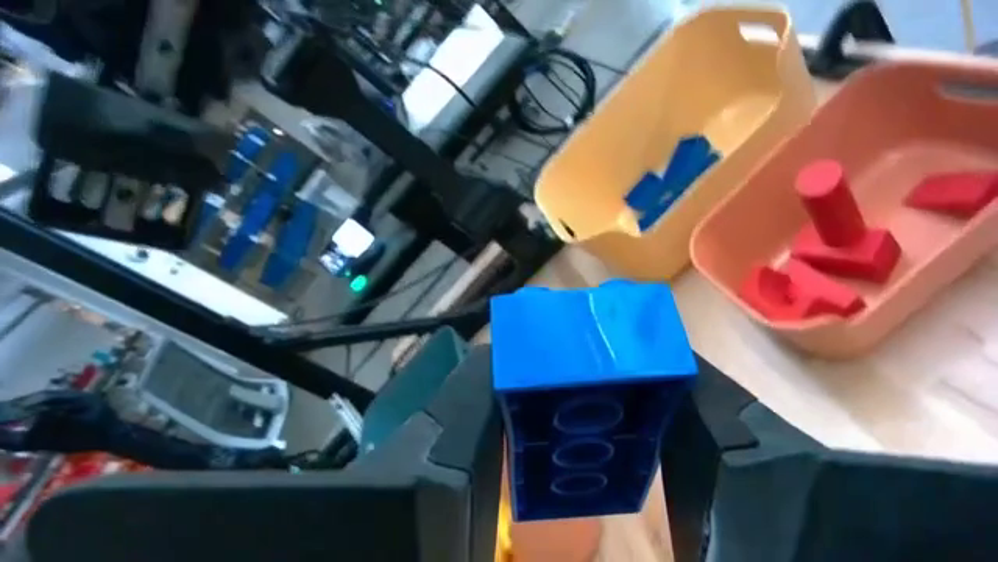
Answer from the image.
Input: In the real world, how wide is the blue block located at [594, 364]?
Output: It measures about 2.9 cm.
Input: Camera distance of the blue block located at [594, 364]?
Output: Depth: 7.7 cm.
